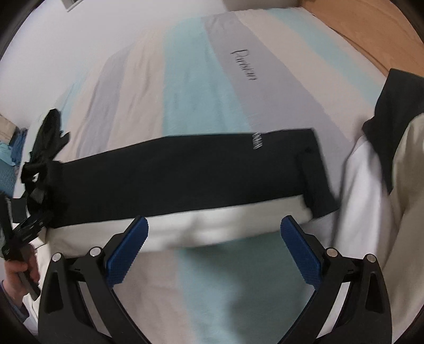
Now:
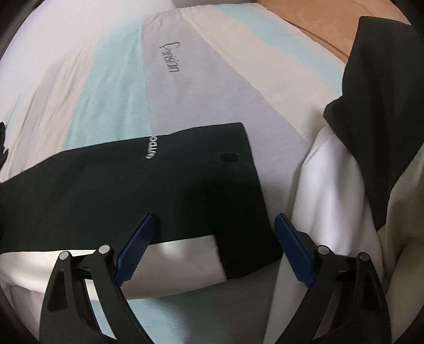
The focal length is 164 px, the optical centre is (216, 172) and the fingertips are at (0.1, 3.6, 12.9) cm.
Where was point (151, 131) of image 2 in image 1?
[251, 128]
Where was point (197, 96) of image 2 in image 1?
[278, 104]
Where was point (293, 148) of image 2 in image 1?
[342, 148]
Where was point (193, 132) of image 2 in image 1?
[285, 133]
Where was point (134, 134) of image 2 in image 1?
[236, 128]
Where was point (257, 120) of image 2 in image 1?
[321, 126]
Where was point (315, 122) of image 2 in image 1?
[357, 130]
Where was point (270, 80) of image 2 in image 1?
[327, 94]
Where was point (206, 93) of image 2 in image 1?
[284, 102]
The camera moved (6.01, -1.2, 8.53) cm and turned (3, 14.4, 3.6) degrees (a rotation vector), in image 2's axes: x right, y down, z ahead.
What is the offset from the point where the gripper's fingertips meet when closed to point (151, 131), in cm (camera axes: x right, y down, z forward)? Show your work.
Match in image 1: (251, 128)
Lens distortion: too large to triangulate
Depth ≈ 16.8 cm
Right of the camera ≈ -7.2 cm
Down from the camera ≈ -4.6 cm
From the fingertips = (right, down, depth) − fingertips = (-7.2, -4.6, 16.8) − (0.1, 3.6, 12.9) = (-7.3, -8.2, 3.9) cm
Is that point where the fingertips would close? no
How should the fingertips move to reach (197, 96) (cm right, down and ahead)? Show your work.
Match in image 1: (278, 104)
Lens distortion: too large to triangulate
Depth ≈ 19.6 cm
Right of the camera ≈ -2.5 cm
Down from the camera ≈ -10.0 cm
From the fingertips = (right, down, depth) − fingertips = (-2.5, -10.0, 19.6) − (0.1, 3.6, 12.9) = (-2.6, -13.6, 6.7) cm
Is that point where the fingertips would close? no
